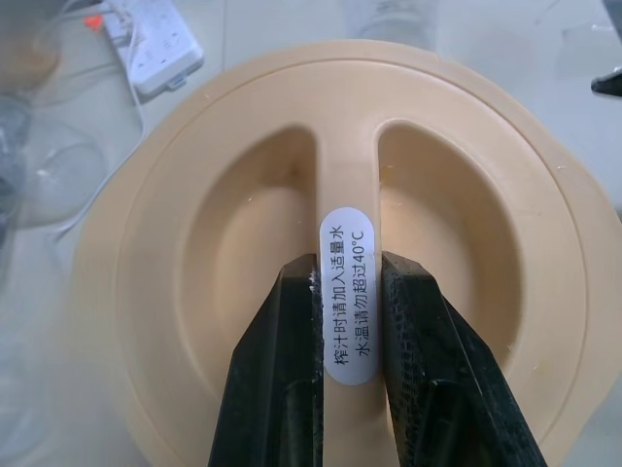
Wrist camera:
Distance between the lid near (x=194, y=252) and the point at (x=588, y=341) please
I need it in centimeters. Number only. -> 10.8
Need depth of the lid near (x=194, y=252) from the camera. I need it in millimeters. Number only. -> 112
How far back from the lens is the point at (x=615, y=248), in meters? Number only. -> 0.100
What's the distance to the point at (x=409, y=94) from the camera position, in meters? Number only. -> 0.116
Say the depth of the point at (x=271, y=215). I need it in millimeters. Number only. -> 122
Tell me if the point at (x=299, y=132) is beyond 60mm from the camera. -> Yep.
